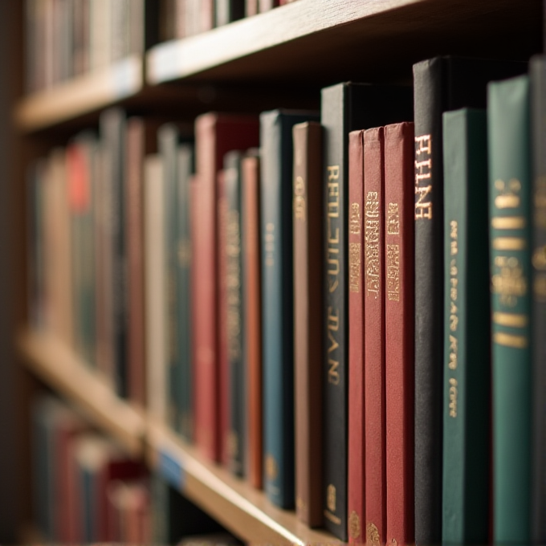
farther target (the black book located at (336, 131), the teal book located at (510, 307)) - The black book
further back: pixel (291, 405) or the leather book cover located at (429, 262) - Pixel (291, 405)
camera depth of the red book located at (397, 328) - 0.611 m
Euclidean the burgundy book located at (373, 330)–the leather book cover located at (429, 262) - 0.063 m
real distance the black book located at (336, 131) to the red book located at (397, 328) - 0.129 m
range pixel (507, 362) to the teal book located at (510, 307) - 0.027 m
estimated 3D distance, pixel (291, 405) to pixel (239, 398) - 0.076 m
pixel (512, 109) camera depth - 0.529 m
